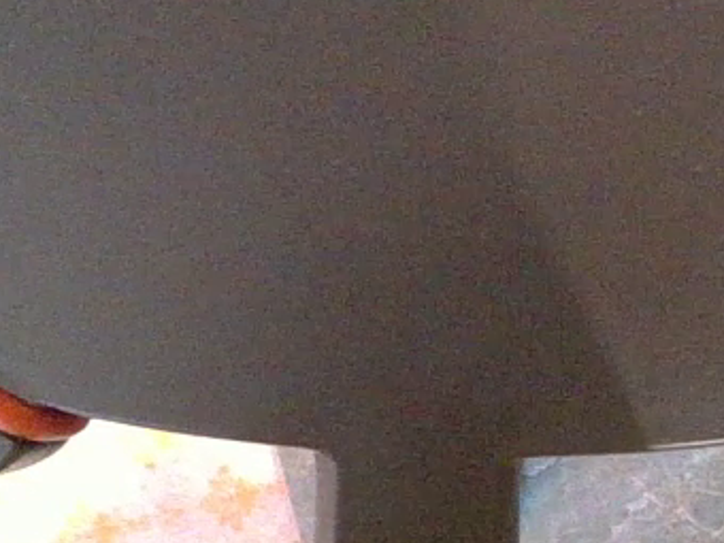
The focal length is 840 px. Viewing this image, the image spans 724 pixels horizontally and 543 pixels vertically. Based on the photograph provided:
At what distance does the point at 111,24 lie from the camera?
0.065 m

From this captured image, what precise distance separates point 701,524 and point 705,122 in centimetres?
27.8

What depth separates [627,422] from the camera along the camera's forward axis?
7.1cm

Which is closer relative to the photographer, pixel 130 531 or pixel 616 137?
pixel 616 137

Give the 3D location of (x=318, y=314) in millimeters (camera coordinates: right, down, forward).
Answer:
(-4, 4, 71)

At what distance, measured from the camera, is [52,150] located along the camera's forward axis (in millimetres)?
69

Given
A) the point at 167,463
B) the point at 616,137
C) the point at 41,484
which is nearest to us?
the point at 616,137

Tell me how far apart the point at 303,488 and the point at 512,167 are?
639 millimetres

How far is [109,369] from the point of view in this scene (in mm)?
75

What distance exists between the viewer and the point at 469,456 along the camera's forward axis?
74 millimetres

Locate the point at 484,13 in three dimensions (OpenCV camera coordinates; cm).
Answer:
(0.9, -1.8, 6.0)

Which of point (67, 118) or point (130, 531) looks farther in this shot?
point (130, 531)

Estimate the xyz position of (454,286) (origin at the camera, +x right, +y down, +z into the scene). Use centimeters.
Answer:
(0.8, 0.1, 6.8)

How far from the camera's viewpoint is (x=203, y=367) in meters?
0.074

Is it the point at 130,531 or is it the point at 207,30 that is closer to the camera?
the point at 207,30

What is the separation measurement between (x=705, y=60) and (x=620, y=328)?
0.071ft

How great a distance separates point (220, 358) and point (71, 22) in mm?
29

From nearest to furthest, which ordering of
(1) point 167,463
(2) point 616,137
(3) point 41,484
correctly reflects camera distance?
(2) point 616,137, (3) point 41,484, (1) point 167,463

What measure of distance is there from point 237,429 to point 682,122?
0.046m

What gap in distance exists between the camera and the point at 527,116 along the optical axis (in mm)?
62

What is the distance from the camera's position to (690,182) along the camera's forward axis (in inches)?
2.45

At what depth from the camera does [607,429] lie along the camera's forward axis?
0.233ft

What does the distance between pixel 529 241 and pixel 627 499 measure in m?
0.299
